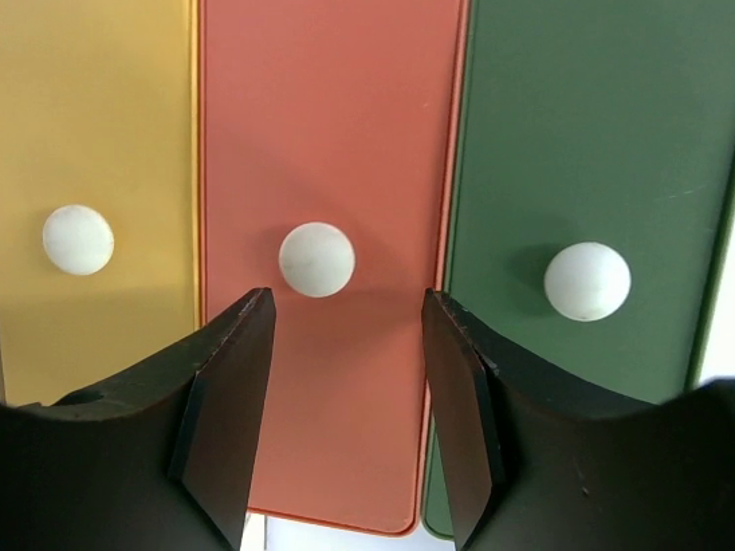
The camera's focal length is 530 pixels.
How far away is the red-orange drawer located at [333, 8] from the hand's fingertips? Looks like 3.1 inches.
